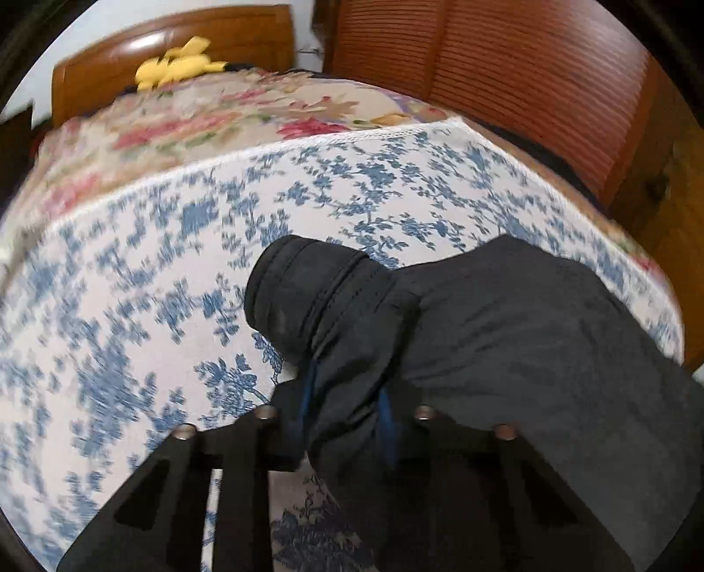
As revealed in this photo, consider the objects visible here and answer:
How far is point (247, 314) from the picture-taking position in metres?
0.145

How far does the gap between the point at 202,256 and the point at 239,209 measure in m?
0.073

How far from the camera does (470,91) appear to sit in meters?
0.580

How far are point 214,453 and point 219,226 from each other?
221 millimetres

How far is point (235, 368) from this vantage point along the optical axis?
15.1cm

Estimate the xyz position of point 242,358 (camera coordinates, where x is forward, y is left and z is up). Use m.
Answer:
(0.156, 0.063, -0.038)

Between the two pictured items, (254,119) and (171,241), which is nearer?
(171,241)

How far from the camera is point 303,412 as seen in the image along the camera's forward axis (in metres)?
0.080

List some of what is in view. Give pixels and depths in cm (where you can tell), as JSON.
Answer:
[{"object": "black garment", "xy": [505, 334]}, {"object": "blue-floral bedspread", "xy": [131, 308], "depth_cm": 16.6}]

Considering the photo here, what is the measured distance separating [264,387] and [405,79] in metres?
1.081

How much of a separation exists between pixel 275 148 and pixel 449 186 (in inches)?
10.13

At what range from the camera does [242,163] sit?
1.051ft

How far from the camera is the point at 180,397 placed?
133 mm

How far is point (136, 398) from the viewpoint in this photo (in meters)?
0.125

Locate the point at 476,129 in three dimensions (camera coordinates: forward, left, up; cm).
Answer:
(45.4, -28.5, 36.2)

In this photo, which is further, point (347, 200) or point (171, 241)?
point (347, 200)

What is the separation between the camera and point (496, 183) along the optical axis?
35.4 centimetres

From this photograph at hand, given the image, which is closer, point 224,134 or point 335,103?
point 224,134
